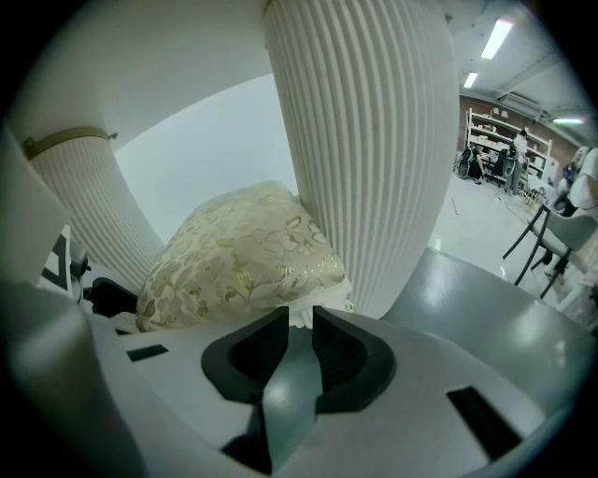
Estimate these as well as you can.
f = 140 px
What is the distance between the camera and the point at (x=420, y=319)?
35.3 cm
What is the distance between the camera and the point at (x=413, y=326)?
34.8 cm
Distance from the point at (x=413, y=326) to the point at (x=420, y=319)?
3.8 cm
